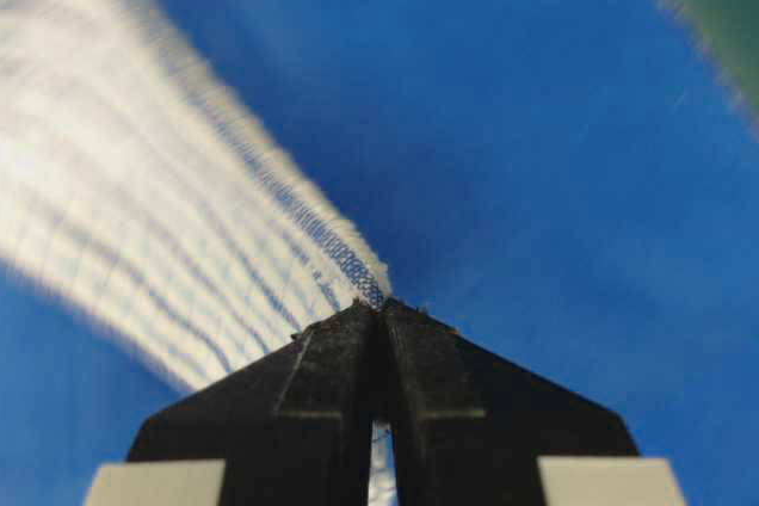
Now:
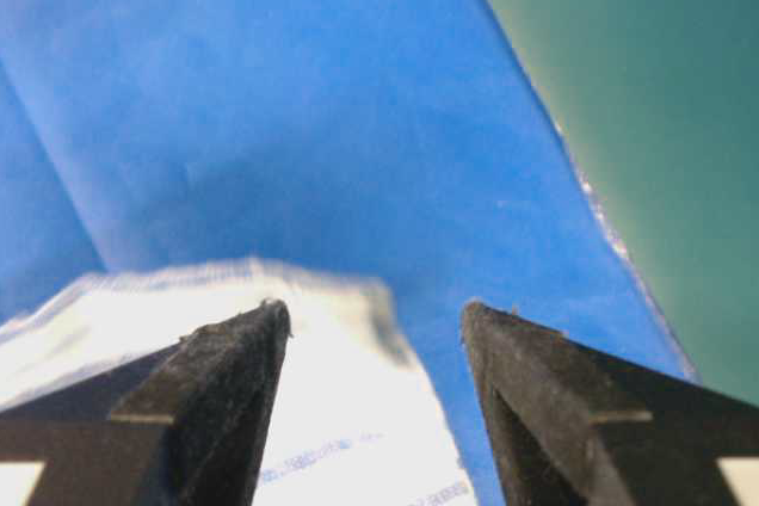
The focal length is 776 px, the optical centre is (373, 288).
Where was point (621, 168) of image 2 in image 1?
out of view
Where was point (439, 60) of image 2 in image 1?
out of view
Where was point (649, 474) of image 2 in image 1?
on the gripper
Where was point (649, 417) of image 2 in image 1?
on the gripper
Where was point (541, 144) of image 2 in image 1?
out of view
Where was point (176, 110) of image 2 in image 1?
out of view
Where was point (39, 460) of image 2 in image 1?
on the gripper
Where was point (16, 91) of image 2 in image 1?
out of view
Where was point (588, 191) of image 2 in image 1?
out of view
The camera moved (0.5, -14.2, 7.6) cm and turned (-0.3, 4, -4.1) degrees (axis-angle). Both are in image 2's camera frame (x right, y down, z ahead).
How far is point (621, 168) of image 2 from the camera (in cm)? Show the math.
In image 1: out of view, so can't triangulate
Depth ≈ 30.3 cm
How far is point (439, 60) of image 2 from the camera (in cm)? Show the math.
In image 1: out of view, so can't triangulate
Depth ≈ 30.5 cm
